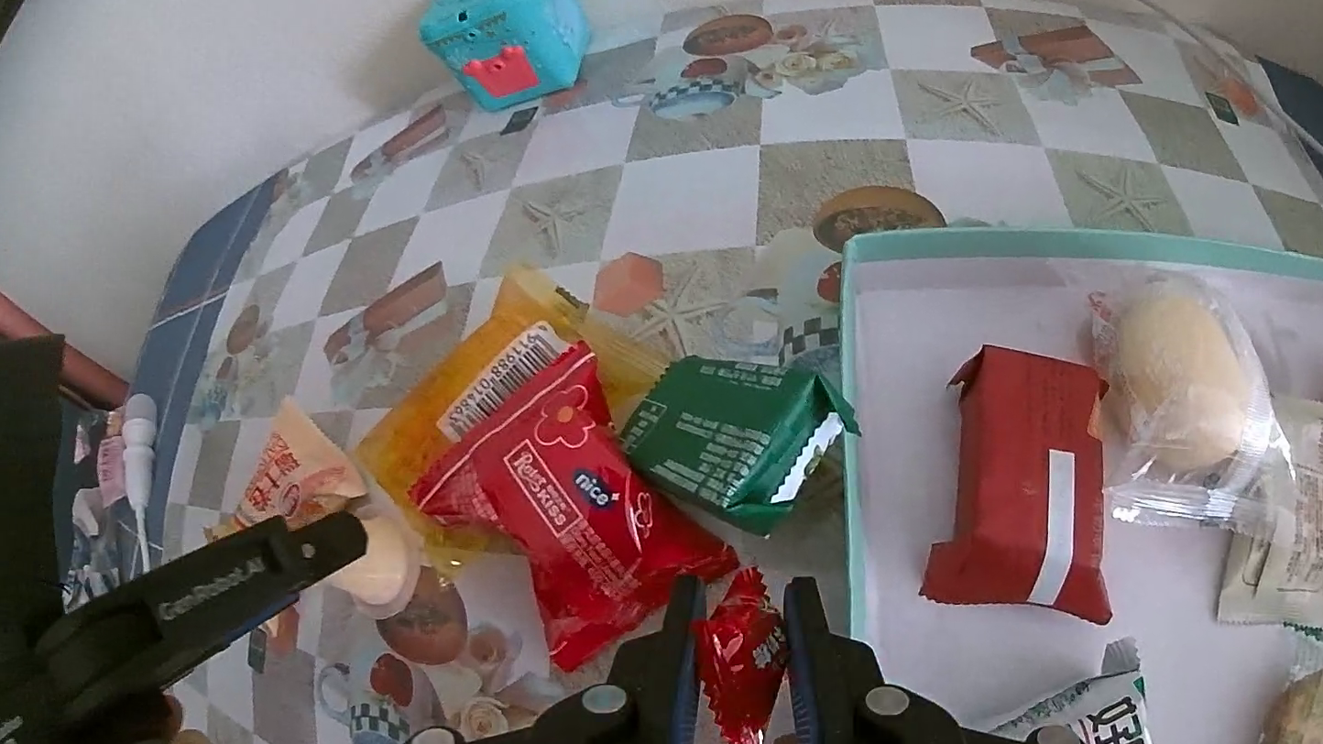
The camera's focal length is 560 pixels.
<question>Estimate the green packet at pixel (729, 437)'s real width, not how big it looks in the image. (in cm) Roughly is fine. Use a full sentence.</question>
<answer>The breadth of the green packet at pixel (729, 437) is about 4 centimetres.</answer>
<question>How far back from the lens is the red candy at pixel (541, 470)? (in cm) Roughly is fine. Use a full sentence.</question>
<answer>The z-distance from the camera to the red candy at pixel (541, 470) is 15 centimetres.</answer>
<question>What's the camera depth reading for the green packet at pixel (729, 437)? (in cm) Roughly is fine. Use a full sentence.</question>
<answer>By my estimate, the green packet at pixel (729, 437) is 14 centimetres from the camera.</answer>
